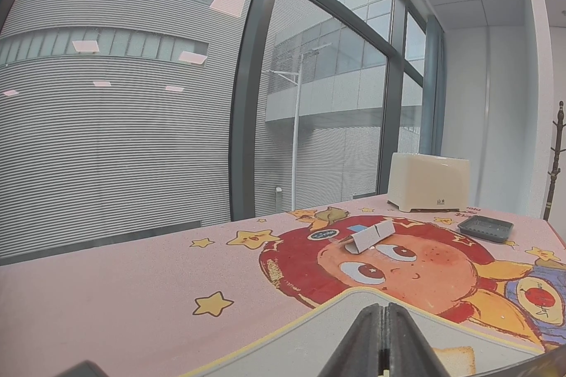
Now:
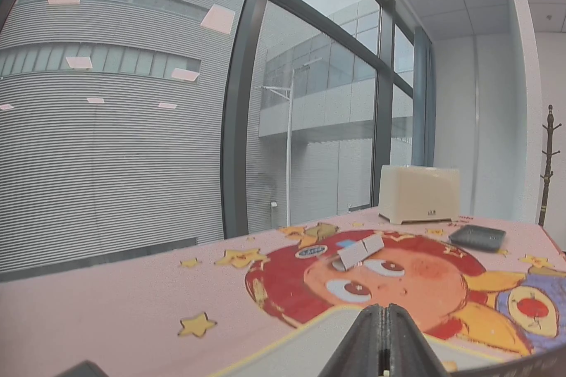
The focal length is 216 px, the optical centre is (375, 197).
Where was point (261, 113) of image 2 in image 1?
[268, 97]
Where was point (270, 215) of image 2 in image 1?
[275, 200]
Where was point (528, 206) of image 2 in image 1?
[534, 202]
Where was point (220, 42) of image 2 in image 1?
[230, 26]
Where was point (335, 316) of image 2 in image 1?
[350, 298]
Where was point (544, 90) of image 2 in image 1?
[556, 86]
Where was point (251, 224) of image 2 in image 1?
[257, 208]
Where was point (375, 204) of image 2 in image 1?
[382, 191]
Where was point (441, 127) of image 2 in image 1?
[450, 118]
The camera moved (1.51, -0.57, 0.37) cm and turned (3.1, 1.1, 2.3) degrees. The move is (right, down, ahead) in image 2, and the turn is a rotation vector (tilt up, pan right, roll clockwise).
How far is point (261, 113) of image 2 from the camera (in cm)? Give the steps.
Match in image 1: (268, 97)
Lens distortion: too large to triangulate
Depth by eye ~ 105.5 cm
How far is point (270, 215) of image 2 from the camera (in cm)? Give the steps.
Match in image 1: (275, 200)
Lens distortion: too large to triangulate
Depth by eye ~ 119.0 cm
